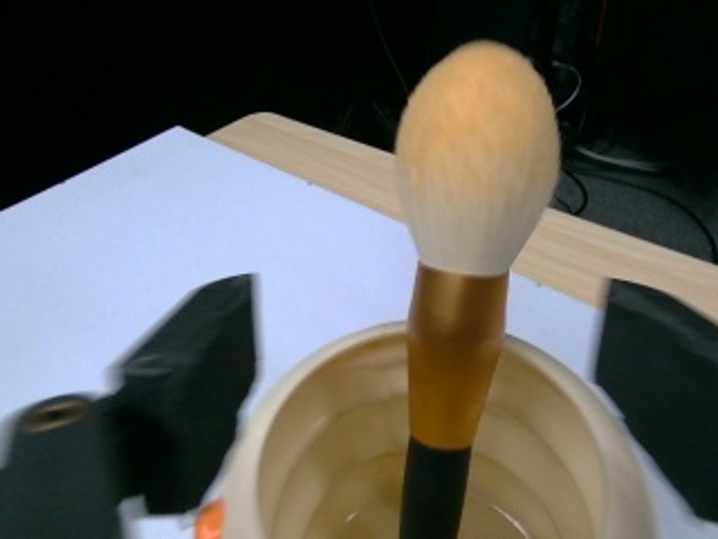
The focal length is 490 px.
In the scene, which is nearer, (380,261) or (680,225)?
(380,261)

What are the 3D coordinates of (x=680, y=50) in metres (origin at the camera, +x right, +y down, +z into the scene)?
(0.782, -0.532, 1.144)

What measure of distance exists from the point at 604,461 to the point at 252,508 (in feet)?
0.21

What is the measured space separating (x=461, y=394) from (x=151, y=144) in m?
0.47

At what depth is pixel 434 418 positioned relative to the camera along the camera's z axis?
98 mm

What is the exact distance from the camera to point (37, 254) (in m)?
0.37

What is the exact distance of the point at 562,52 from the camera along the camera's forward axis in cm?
136.7

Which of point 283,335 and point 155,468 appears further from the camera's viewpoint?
point 283,335

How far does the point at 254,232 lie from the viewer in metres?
0.35

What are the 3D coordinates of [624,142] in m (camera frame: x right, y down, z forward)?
(0.873, -0.416, 1.560)

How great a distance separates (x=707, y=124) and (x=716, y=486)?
4.554 ft

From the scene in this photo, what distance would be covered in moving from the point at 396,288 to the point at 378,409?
0.14 metres

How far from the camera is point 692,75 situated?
1.14 m

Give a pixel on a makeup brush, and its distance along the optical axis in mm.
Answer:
(463, 270), 87 mm

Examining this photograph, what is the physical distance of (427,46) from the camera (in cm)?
128.2

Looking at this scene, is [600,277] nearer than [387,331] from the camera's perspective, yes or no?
No

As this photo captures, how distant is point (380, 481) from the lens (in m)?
0.17

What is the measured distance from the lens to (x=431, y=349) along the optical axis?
91 mm
